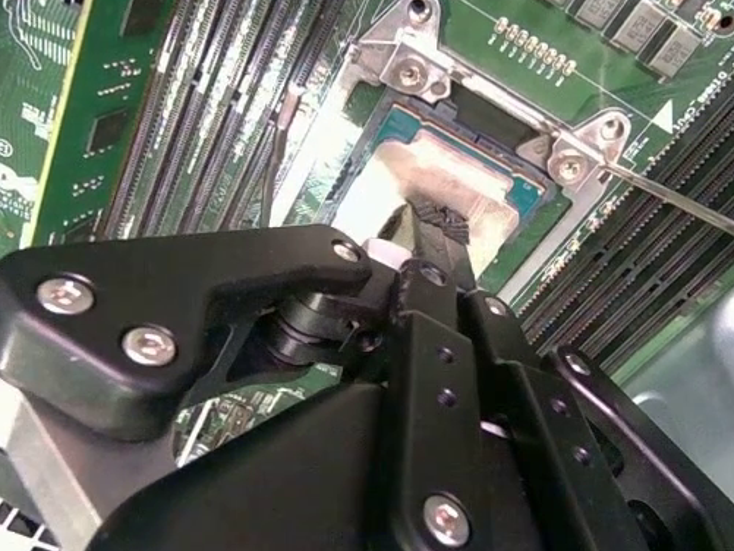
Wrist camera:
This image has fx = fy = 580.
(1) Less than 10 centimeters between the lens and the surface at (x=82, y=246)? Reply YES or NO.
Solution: YES
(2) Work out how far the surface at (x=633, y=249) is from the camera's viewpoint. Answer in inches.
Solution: About 6.3 inches
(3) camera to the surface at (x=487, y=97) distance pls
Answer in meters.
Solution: About 0.137 meters
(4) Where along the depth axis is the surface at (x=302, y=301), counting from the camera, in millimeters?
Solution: About 105 millimeters
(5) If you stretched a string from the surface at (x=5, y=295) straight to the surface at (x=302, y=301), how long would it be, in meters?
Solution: About 0.049 meters
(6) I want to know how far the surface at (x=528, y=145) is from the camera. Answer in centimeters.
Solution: About 14.4 centimeters
